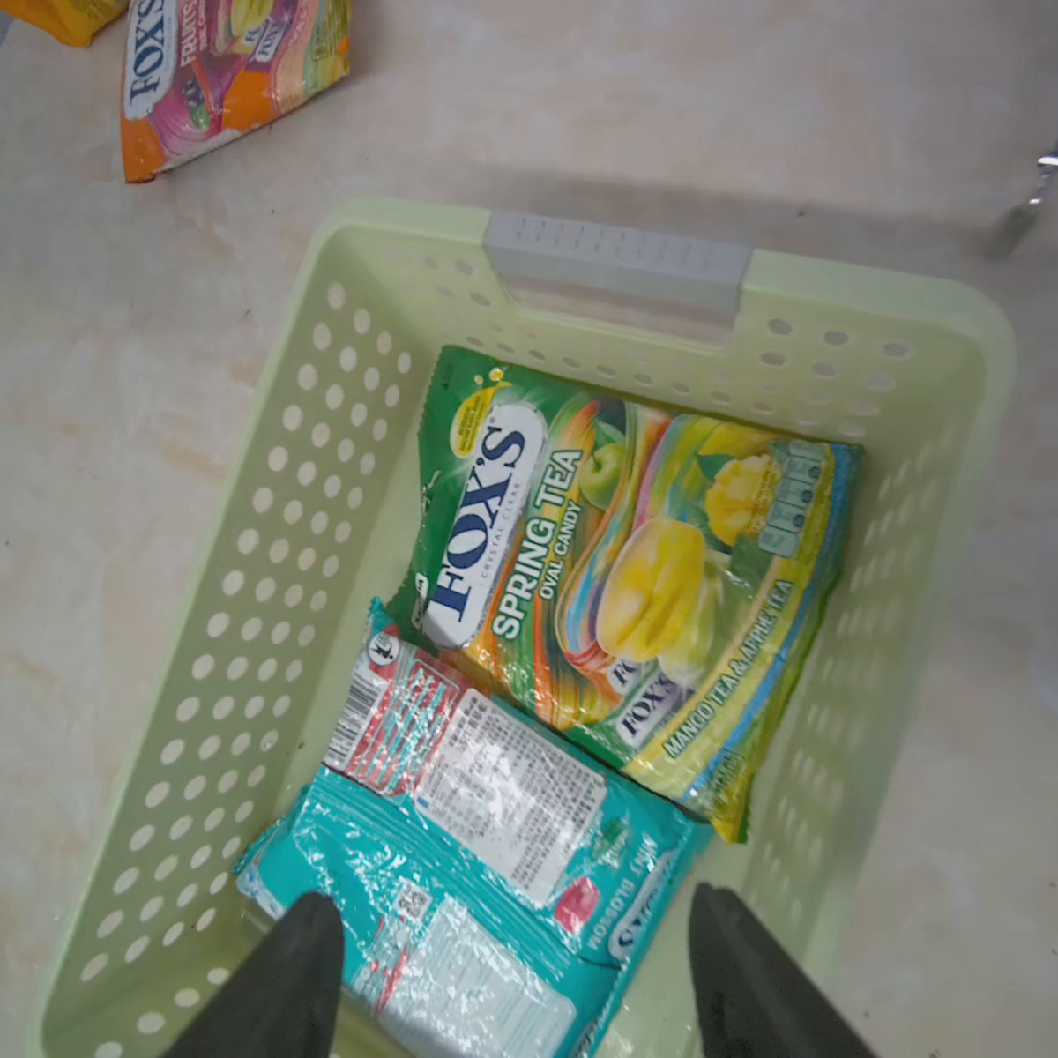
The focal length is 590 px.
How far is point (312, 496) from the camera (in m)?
0.242
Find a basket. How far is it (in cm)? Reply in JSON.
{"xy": [873, 358], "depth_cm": 16.3}
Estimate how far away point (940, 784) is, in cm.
19.9
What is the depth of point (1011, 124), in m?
0.220
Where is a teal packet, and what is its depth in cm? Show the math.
Position in the image: (496, 861)
Edges: (317, 775), (626, 984)
Apparent span = √((626 - 317)² + (984 - 775)²) = 373 px
Real span ≈ 13.0 cm
Distance from the camera = focal length · real span / apparent span = 590 · 13.0 / 373 = 20.6 cm
